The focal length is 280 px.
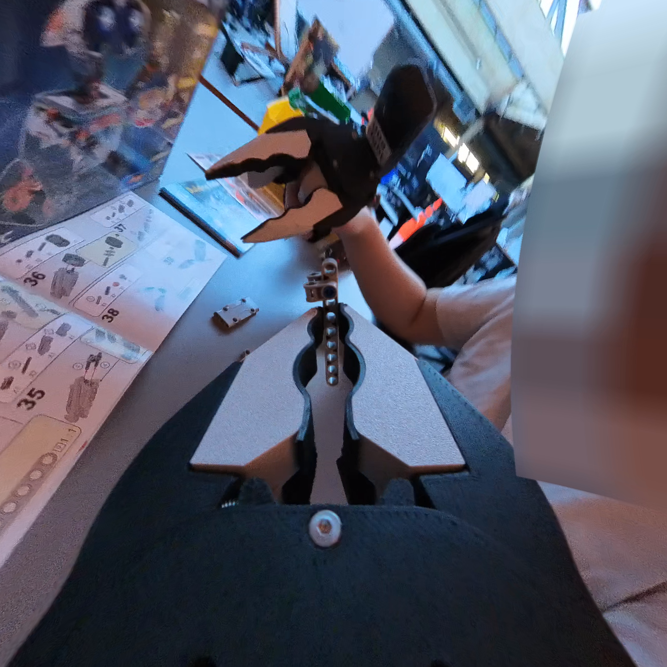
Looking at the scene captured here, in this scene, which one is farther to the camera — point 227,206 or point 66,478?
point 227,206

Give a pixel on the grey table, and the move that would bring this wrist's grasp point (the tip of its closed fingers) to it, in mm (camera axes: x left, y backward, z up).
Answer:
(252, 285), offset (109, -229, 51)

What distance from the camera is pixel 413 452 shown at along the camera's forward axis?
67 millimetres

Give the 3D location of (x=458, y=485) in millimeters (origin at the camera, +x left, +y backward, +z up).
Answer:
(-27, -60, -33)

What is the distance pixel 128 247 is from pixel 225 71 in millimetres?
899

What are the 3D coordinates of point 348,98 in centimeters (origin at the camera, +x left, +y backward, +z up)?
(-18.1, -327.2, 275.2)

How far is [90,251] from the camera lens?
25.1 centimetres

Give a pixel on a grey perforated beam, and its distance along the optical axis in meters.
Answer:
(330, 346), 0.148 meters

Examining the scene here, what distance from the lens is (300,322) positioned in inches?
4.61

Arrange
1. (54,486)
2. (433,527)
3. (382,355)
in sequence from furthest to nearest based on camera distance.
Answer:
(54,486)
(382,355)
(433,527)

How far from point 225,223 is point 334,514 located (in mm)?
437

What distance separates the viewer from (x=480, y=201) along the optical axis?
3564mm

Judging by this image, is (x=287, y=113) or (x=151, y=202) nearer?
(x=151, y=202)

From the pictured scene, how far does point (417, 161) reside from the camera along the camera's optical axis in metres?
4.40

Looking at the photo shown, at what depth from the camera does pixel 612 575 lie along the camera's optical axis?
0.731 ft

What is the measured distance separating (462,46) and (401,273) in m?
6.99

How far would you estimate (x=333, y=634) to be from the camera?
0.04 m

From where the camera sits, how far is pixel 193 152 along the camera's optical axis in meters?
0.46

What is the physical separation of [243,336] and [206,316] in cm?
4.4
